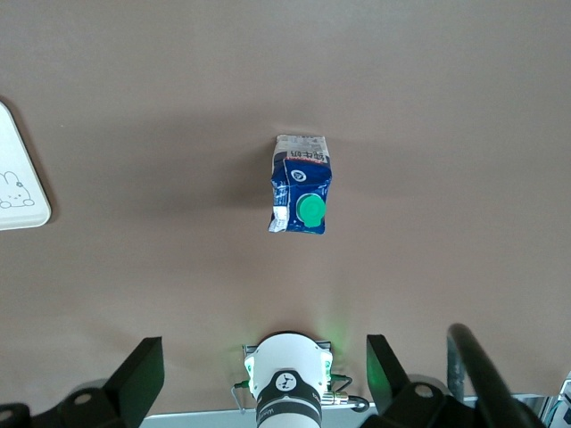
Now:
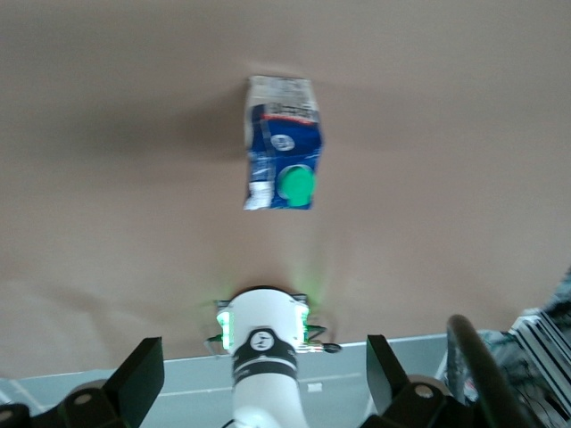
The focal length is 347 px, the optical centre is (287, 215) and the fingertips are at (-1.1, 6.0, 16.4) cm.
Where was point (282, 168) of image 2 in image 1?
[299, 196]
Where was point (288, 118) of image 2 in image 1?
[304, 159]
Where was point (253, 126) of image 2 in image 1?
[275, 165]
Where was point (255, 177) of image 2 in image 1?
[276, 202]
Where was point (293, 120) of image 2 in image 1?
[308, 161]
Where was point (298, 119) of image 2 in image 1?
[313, 160]
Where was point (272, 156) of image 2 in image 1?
[290, 184]
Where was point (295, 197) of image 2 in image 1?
[310, 219]
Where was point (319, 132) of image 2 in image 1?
[330, 169]
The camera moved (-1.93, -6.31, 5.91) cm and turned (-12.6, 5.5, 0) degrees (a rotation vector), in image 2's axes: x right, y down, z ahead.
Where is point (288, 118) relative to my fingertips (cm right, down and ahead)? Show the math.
Match in image 1: (304, 159)
Lens distortion: small
With the camera's turn undone = (304, 159) rotated by (12.6, -5.5, 0) degrees = (271, 76)
Shift in y = 76 − 118 = -42 px
Pixels from centre = 76 − 215 = -139 px
Depth = (focal length × move down − pixels from centre × move ahead) / shift = (347 × (-6.31) − (-139) × 5.91) / (-42) = (-2189.57 − (-821.49)) / (-42) = -1368.08 / (-42) = 32.6 cm
Right of the camera = (x − centre x) × depth / focal length = (288 − 287) × 32.6 / 347 = 0.1 cm
Down from the camera = (y − centre y) × depth / focal length = (118 − 215) × 32.6 / 347 = -9.1 cm
From the fingertips = (right, down, depth) − fingertips = (0.1, -9.1, 32.6) − (-1.1, 6.0, 16.4) = (1.2, -15.1, 16.2) cm
If I closed now, would that point be between the fingertips? no
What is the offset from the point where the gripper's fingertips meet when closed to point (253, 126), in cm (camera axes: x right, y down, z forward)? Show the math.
Match in image 1: (275, 165)
Lens distortion: small
With the camera's turn undone = (275, 165) rotated by (12.6, -5.5, 0) degrees = (240, 82)
Shift in y = 82 − 126 = -44 px
Pixels from centre = 82 − 215 = -133 px
Depth = (focal length × move down − pixels from centre × move ahead) / shift = (347 × (-6.31) − (-133) × 5.91) / (-44) = (-2189.57 − (-786.03)) / (-44) = -1403.54 / (-44) = 31.9 cm
Right of the camera = (x − centre x) × depth / focal length = (253 − 287) × 31.9 / 347 = -3.1 cm
Down from the camera = (y − centre y) × depth / focal length = (126 − 215) × 31.9 / 347 = -8.2 cm
From the fingertips = (right, down, depth) − fingertips = (-3.1, -8.2, 31.9) − (-1.1, 6.0, 16.4) = (-2.0, -14.2, 15.5) cm
If I closed now, would that point be between the fingertips? no
